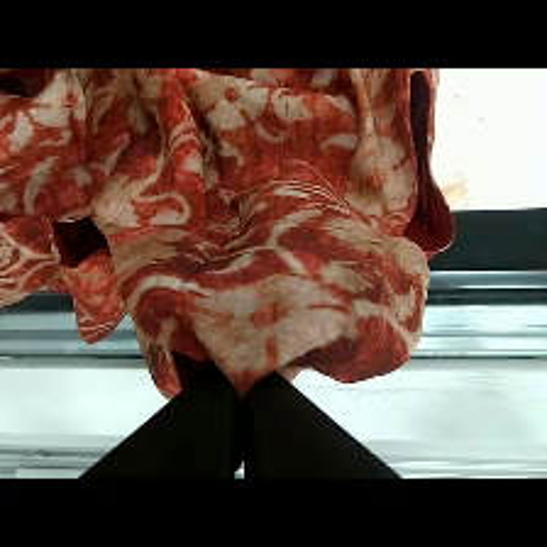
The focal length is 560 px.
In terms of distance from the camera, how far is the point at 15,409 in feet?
1.533

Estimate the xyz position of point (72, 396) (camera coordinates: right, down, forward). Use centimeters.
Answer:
(-13.4, 7.7, 45.6)

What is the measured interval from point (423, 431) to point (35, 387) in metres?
0.307

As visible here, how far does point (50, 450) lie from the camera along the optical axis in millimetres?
475

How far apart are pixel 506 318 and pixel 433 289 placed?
0.175ft

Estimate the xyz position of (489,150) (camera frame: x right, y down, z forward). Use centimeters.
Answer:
(15.3, -9.2, 34.0)

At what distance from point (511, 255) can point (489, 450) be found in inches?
5.82

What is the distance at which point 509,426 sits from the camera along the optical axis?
0.404m

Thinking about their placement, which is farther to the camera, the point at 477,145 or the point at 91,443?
the point at 91,443

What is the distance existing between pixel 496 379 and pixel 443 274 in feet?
0.289

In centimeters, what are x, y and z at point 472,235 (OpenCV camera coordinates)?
(15.2, -4.3, 36.3)

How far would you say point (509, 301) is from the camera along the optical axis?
1.230 ft

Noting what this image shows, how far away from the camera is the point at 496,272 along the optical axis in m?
0.369

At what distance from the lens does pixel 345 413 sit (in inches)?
16.54

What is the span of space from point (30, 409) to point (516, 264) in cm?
38.4

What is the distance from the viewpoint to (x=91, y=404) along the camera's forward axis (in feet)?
1.492

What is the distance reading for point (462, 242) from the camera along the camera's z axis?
365 millimetres

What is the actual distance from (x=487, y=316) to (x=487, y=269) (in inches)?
1.30

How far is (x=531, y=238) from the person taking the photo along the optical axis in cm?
35.8
